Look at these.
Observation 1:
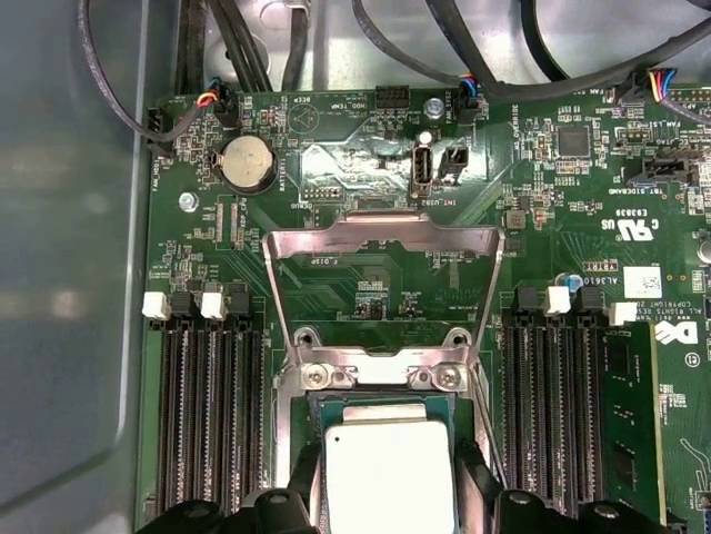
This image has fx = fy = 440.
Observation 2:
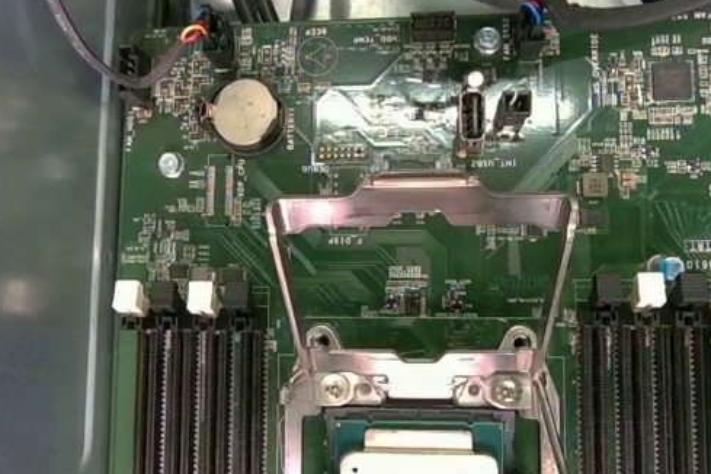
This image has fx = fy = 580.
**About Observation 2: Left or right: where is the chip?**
right

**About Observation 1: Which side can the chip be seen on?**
right

